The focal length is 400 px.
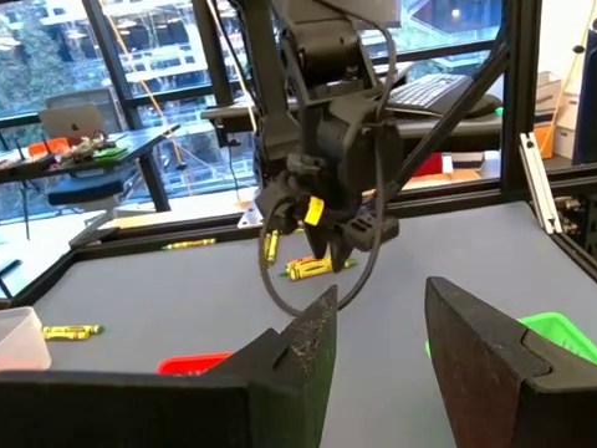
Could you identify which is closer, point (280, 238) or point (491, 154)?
point (280, 238)

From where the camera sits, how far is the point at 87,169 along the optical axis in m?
1.909

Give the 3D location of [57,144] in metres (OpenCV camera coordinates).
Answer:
(-1.217, -0.402, 2.161)

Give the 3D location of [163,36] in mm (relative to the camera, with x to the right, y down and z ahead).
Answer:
(-1027, -1440, 3200)

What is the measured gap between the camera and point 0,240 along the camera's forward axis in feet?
11.269

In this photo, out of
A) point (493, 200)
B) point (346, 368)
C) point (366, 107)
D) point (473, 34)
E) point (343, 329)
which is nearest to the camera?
point (366, 107)

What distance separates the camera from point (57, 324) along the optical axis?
1.749 feet

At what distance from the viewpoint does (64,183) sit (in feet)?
9.888

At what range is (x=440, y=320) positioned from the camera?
3.40 inches

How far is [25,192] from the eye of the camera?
3.265m

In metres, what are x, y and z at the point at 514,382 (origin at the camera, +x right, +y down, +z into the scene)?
(0.032, 0.024, 0.057)

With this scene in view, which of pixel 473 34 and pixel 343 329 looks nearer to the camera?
pixel 343 329

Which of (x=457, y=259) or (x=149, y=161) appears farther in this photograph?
(x=149, y=161)

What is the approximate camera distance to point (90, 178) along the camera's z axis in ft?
9.795

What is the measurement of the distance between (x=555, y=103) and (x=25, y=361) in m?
3.083

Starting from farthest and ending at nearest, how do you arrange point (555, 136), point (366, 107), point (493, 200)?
point (555, 136) > point (493, 200) > point (366, 107)

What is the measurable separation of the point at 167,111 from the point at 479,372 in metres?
3.593

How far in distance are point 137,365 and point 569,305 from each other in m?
0.452

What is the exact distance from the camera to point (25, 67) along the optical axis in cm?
324.1

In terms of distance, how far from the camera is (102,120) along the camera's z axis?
7.215ft

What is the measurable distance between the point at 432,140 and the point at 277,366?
569mm

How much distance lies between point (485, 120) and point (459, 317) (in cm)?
86.0

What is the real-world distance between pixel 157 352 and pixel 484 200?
1.650ft
